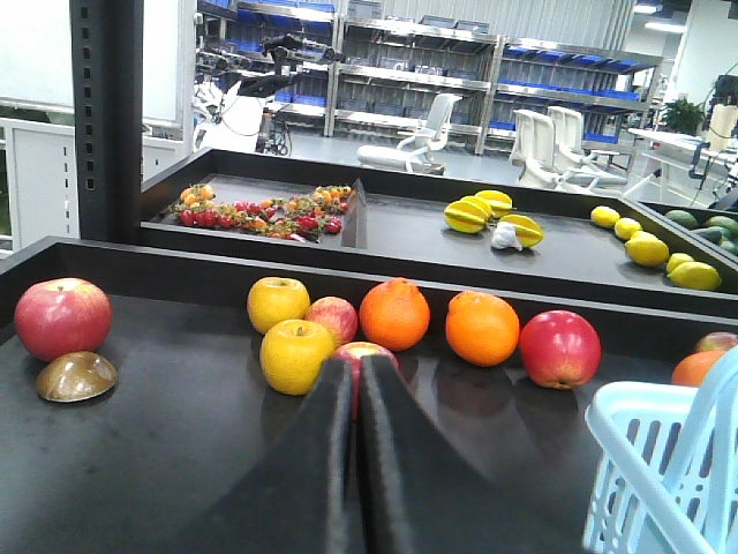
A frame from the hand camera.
Which of these two is further from the camera: the spot at [80, 38], the spot at [476, 257]?
spot at [476, 257]
Which of these two is further from the camera: the spot at [398, 486], the spot at [535, 352]?
spot at [535, 352]
Which of these two is further from the camera: the spot at [454, 358], the spot at [492, 233]?
spot at [492, 233]
